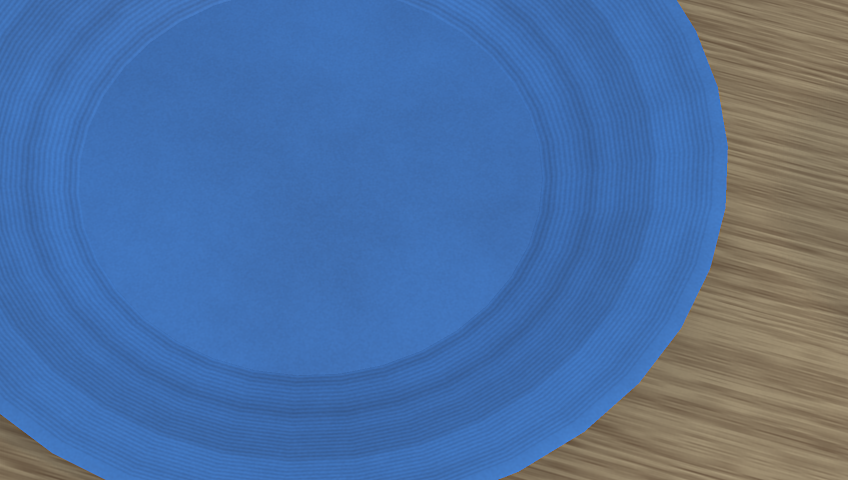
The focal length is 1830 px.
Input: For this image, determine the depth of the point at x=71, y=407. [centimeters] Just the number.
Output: 39.8
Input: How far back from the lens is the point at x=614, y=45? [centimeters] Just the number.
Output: 45.6
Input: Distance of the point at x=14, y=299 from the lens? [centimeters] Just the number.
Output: 41.5
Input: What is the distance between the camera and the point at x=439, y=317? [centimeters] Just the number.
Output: 42.7
